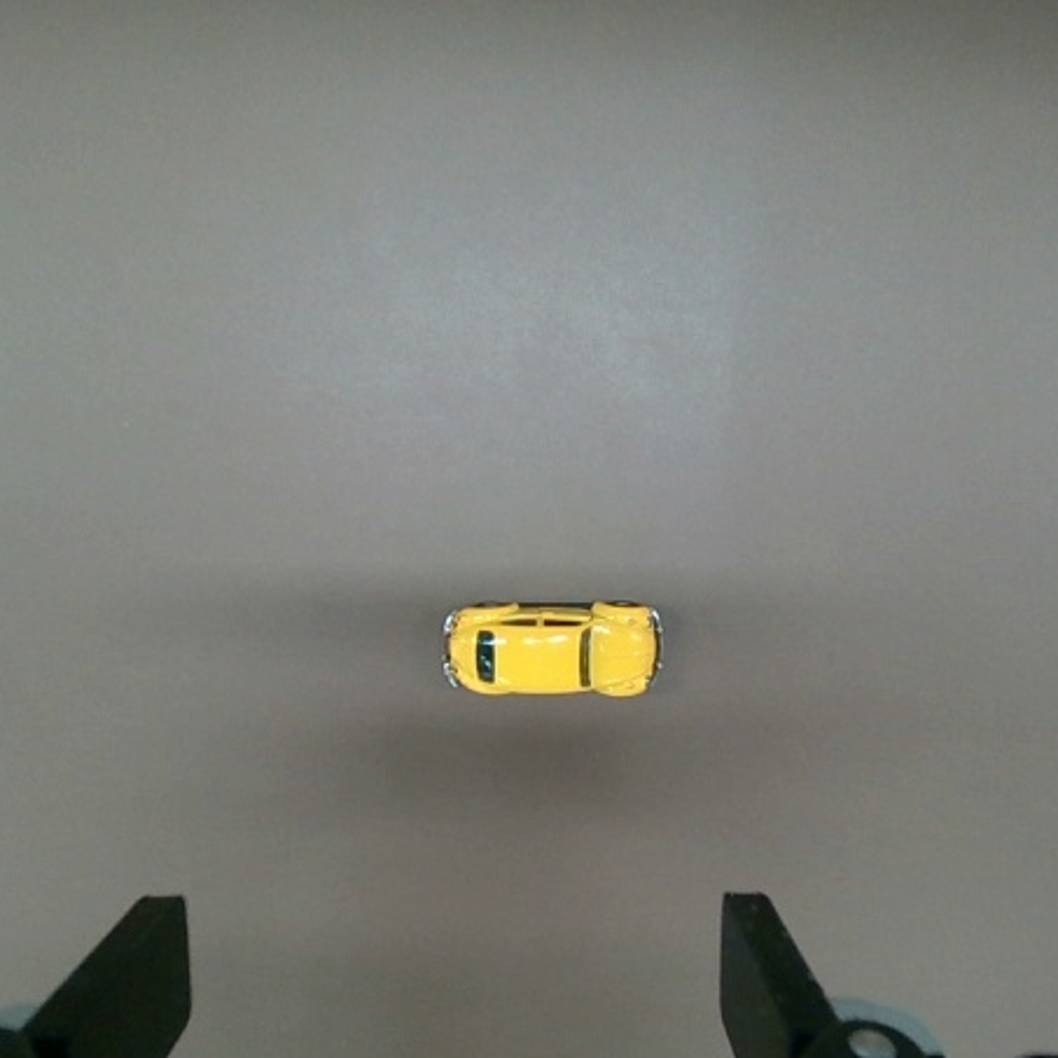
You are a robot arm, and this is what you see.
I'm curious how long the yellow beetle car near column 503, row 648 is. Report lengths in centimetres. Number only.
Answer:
10
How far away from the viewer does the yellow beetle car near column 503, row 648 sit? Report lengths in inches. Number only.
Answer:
17
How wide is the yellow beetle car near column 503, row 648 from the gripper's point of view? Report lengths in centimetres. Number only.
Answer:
4
